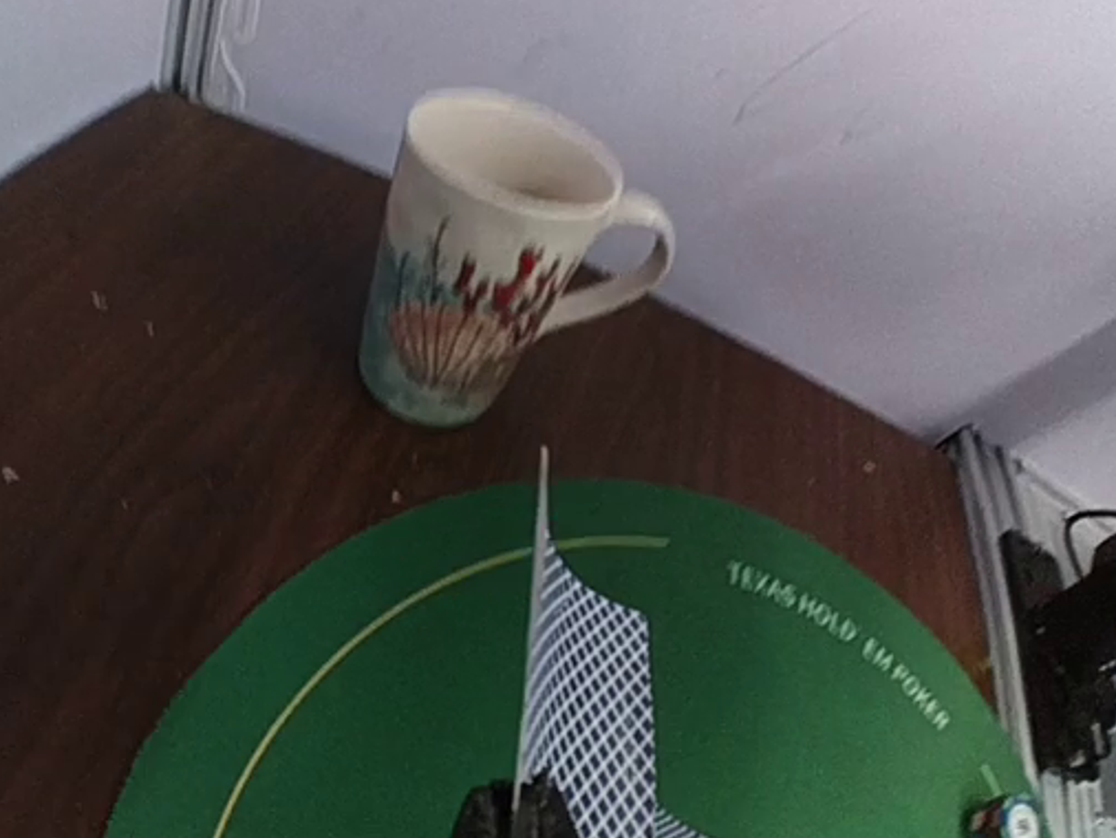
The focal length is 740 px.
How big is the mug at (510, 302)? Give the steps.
Actual size ≈ 14.5 cm
Edge pixels: (484, 409), (558, 114)
Size in pixels = √((558 - 484)² + (409 - 114)²) = 304 px
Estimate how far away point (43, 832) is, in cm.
19.0
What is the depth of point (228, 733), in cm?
23.5
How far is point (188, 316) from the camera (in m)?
0.353
